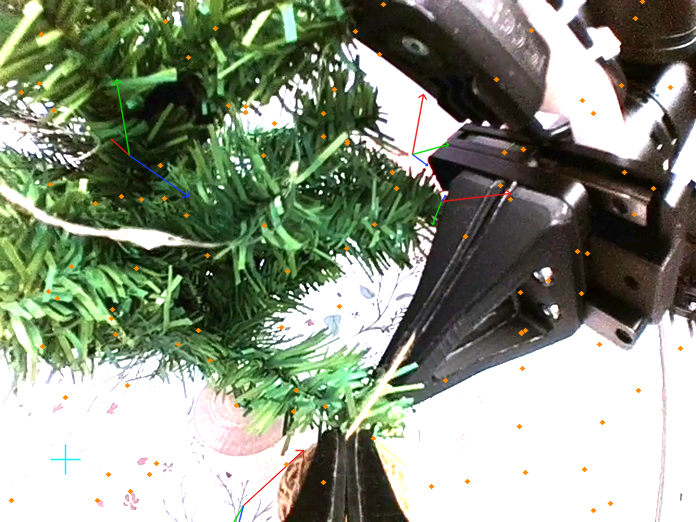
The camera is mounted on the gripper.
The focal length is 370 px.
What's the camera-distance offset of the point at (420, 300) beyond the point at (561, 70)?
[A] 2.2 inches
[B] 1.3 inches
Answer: [B] 1.3 inches
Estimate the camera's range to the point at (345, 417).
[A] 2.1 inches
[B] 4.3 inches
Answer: [B] 4.3 inches
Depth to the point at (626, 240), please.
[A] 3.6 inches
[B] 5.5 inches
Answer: [A] 3.6 inches
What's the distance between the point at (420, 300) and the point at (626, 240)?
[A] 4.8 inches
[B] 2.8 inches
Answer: [B] 2.8 inches
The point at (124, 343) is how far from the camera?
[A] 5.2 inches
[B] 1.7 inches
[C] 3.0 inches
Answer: [C] 3.0 inches
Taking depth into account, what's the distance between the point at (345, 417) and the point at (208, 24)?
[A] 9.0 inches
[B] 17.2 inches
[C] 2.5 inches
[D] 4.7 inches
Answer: [D] 4.7 inches
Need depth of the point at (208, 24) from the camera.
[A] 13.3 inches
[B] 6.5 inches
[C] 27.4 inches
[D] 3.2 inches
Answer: [D] 3.2 inches
